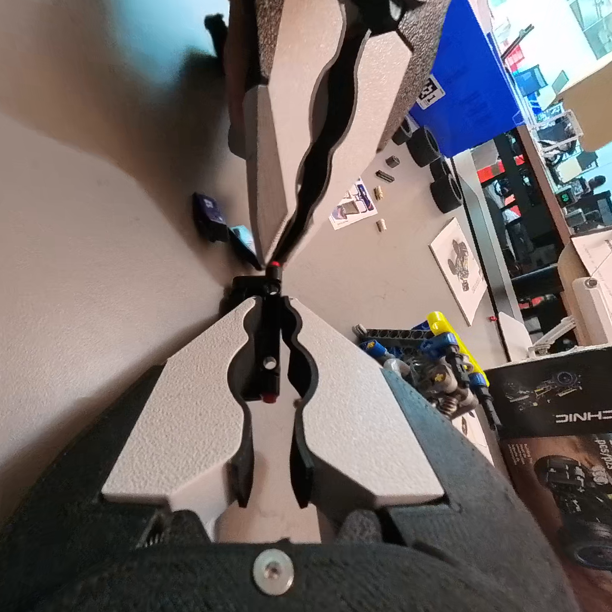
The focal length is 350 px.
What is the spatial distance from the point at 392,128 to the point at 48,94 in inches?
5.38

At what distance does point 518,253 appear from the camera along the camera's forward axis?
1.839m

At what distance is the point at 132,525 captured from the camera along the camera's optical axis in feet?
0.174

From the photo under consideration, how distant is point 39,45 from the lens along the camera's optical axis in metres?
0.130

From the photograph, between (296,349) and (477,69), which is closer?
(296,349)

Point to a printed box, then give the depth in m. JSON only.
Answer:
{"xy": [597, 453], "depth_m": 0.312}

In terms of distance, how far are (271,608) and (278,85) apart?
0.142 metres

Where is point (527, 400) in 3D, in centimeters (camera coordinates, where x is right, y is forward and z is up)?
(20.7, 34.6, -9.4)

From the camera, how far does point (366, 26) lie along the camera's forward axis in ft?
0.509

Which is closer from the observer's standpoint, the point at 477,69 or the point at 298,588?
the point at 298,588

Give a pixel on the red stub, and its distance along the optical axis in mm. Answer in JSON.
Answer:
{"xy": [276, 265], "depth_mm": 152}

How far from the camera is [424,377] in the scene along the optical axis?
18.3cm

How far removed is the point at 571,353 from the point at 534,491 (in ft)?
0.441

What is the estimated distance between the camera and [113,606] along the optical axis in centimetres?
4.1

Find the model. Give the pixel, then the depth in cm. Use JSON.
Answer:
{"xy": [436, 360], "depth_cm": 17.8}

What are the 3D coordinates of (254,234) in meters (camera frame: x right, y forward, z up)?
(-0.023, 0.149, 0.029)

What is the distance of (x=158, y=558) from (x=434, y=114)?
58.8cm

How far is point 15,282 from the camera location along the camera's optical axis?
9.7 cm

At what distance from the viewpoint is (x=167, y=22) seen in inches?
7.51
